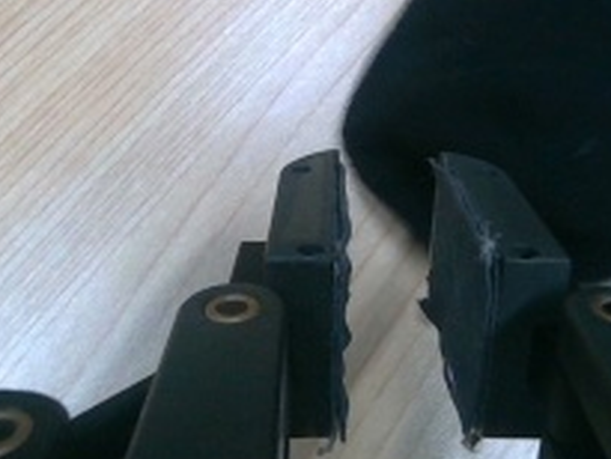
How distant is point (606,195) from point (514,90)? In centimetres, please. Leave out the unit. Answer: 3.1
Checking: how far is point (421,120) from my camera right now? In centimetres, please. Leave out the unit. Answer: 13.7
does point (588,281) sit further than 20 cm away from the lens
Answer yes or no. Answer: No.
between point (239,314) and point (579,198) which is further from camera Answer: point (579,198)
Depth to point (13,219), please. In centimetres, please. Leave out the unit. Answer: 13.9
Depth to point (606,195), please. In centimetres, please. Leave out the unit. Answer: 13.7
